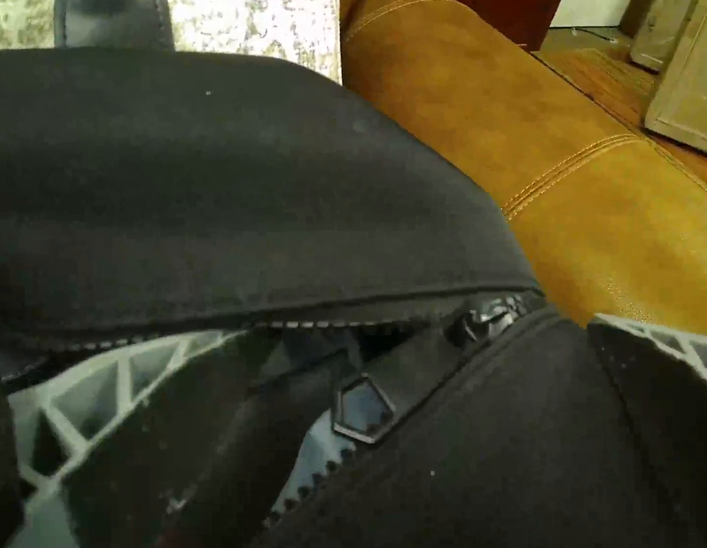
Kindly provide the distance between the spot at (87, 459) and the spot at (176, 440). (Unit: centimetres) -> 2 cm
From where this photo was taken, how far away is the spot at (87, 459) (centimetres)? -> 7 cm
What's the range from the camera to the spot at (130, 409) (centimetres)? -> 8 cm
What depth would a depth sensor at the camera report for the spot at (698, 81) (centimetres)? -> 46 cm
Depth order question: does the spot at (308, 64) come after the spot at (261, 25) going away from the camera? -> yes
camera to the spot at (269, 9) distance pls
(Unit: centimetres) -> 20 cm
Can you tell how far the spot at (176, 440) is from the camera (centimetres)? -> 9 cm
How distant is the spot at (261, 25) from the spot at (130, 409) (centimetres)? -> 18 cm
